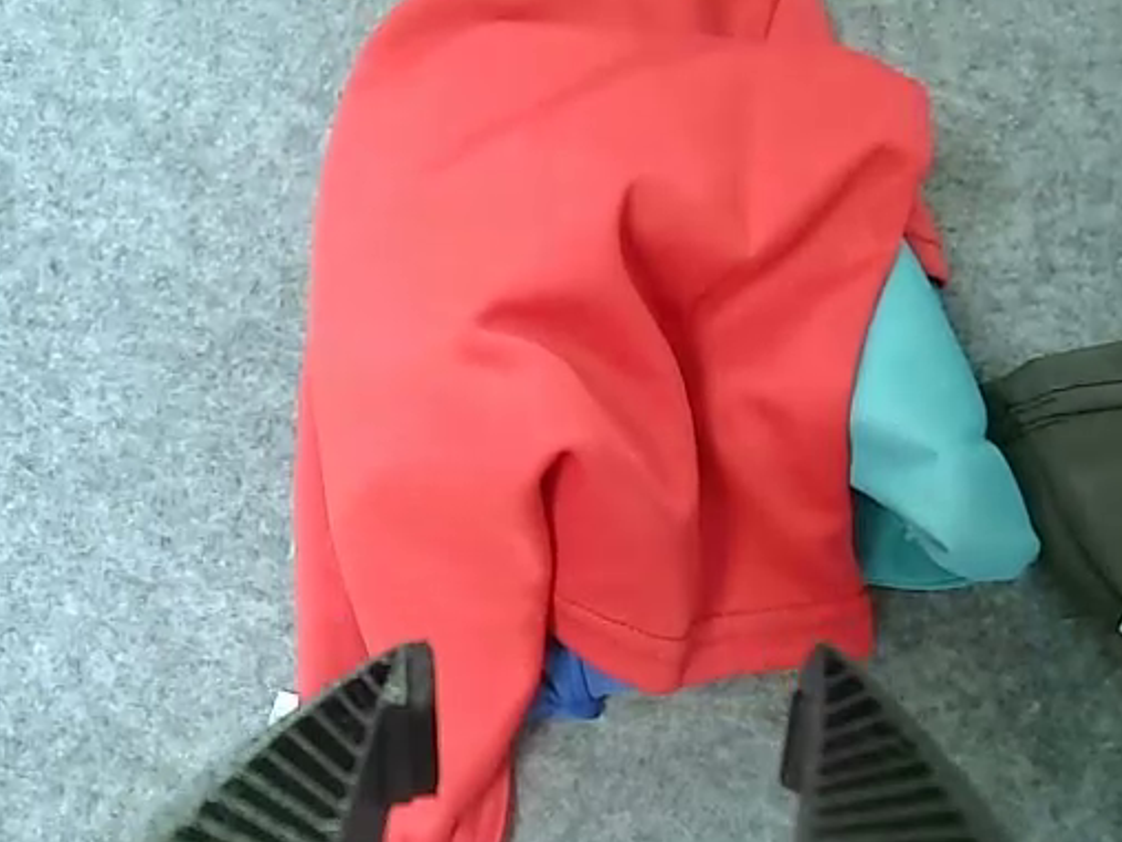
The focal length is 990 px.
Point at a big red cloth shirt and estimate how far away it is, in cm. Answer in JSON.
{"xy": [608, 301], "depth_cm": 21.2}
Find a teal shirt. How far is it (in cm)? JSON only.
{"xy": [928, 458], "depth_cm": 22.8}
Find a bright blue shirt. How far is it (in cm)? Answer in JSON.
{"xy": [575, 683], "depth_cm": 26.9}
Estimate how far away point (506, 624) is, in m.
0.237
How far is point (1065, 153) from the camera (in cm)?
29.4
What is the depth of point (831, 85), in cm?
22.7
